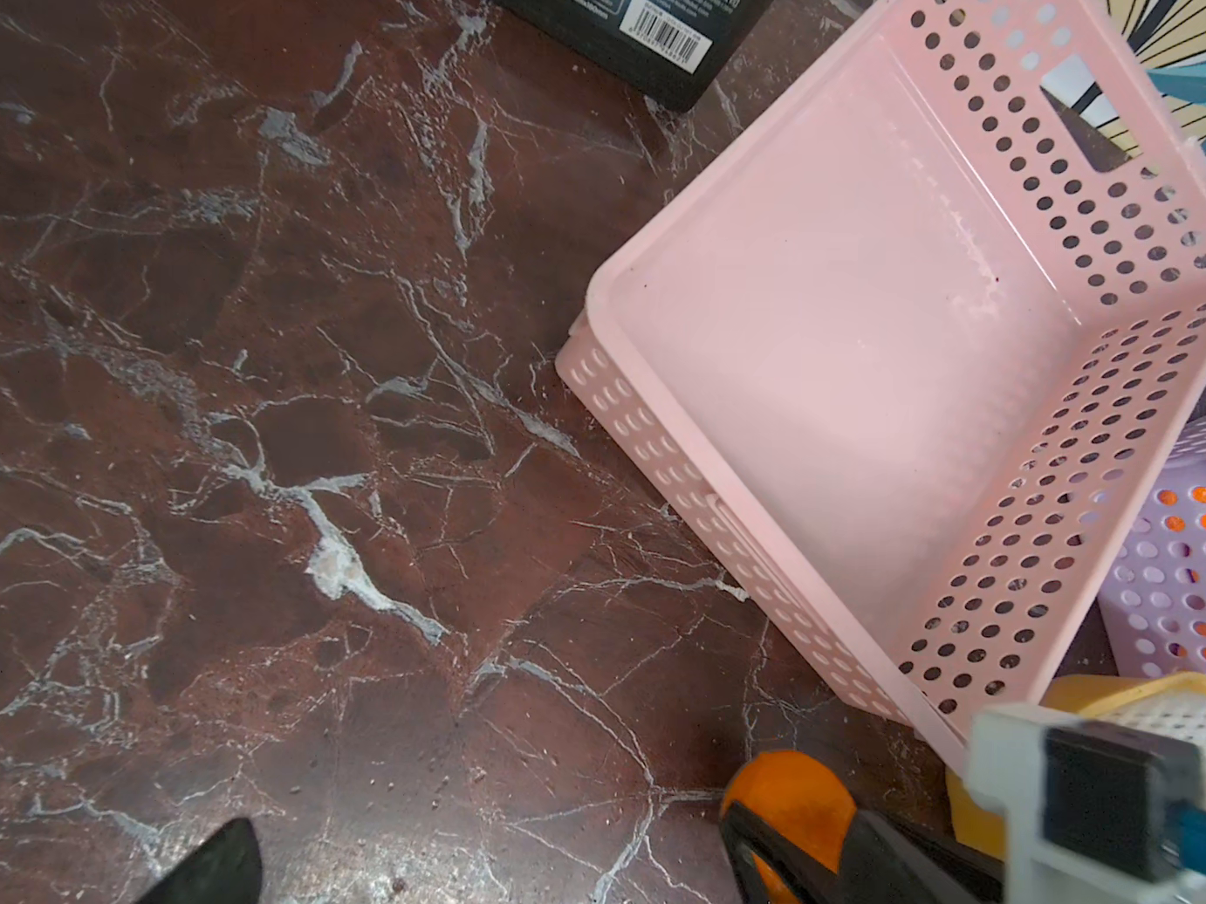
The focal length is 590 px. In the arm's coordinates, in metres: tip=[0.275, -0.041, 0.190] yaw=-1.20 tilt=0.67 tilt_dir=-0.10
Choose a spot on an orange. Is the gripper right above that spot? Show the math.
Orange: at (791, 791)
Where the gripper would land: (415, 676)
Error right in the picture ≈ 0.157 m
Error up in the picture ≈ -0.048 m
Picture right, in the arm's axes = (cos(yaw), sin(yaw)) = (cos(-1.20), sin(-1.20)) = (0.362, -0.932)
Picture up, in the arm's axes = (-sin(yaw), cos(yaw)) = (0.932, 0.362)
Move = error right × picture right + error up × picture up = 0.157 × (0.362, -0.932) + (-0.048) × (0.932, 0.362) = (0.012, -0.164) m
New position = tip + move = (0.275, -0.041) + (0.012, -0.164) = (0.287, -0.205) m
Distance to move = √(0.012² + (-0.164)²) = 0.164 m
Lined up (within 0.02 m)? 0.164 ≥ 0.02, so no
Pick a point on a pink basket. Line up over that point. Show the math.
Pink basket: at (896, 347)
Where the gripper would land: (415, 676)
Error right in the picture ≈ 0.279 m
Error up in the picture ≈ 0.167 m
Picture right, in the arm's axes = (cos(yaw), sin(yaw)) = (cos(-1.20), sin(-1.20)) = (0.362, -0.932)
Picture up, in the arm's axes = (-sin(yaw), cos(yaw)) = (0.932, 0.362)
Move = error right × picture right + error up × picture up = 0.279 × (0.362, -0.932) + 0.167 × (0.932, 0.362) = (0.257, -0.200) m
New position = tip + move = (0.275, -0.041) + (0.257, -0.200) = (0.532, -0.241) m
Distance to move = √(0.257² + (-0.200)²) = 0.326 m
Lined up to begin with (within 0.02 m)? 0.326 ≥ 0.02, so no
